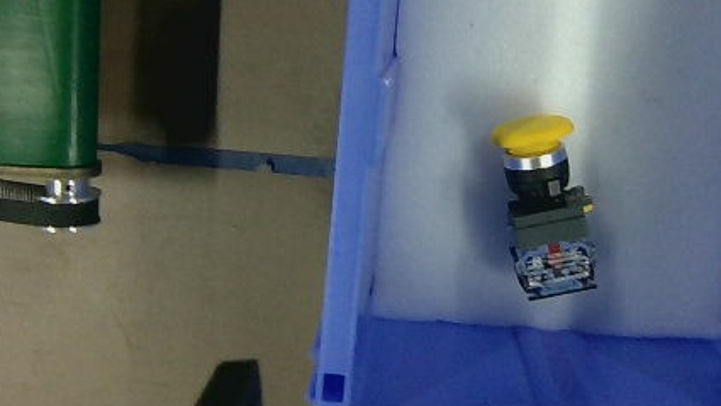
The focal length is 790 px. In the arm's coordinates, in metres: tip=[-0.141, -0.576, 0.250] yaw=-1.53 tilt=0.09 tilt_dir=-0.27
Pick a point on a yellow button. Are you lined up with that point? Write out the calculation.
Yellow button: at (535, 135)
Going straight down, the gripper lands at: (454, 198)
Error right in the picture ~ 0.034 m
Error up in the picture ~ 0.033 m
Picture right, in the arm's axes = (cos(yaw), sin(yaw)) = (cos(-1.53), sin(-1.53)) = (0.041, -0.999)
Picture up, in the arm's axes = (-sin(yaw), cos(yaw)) = (0.999, 0.041)
Move = error right * picture right + error up * picture up = 0.034 * (0.041, -0.999) + 0.033 * (0.999, 0.041) = (0.034, -0.033) m
Target = tip + move = (-0.141, -0.576) + (0.034, -0.033) = (-0.107, -0.609) m
Distance to move = sqrt(0.034**2 + (-0.033)**2) = 0.047 m
Lined up (within 0.02 m)? 0.047 >= 0.02, so no
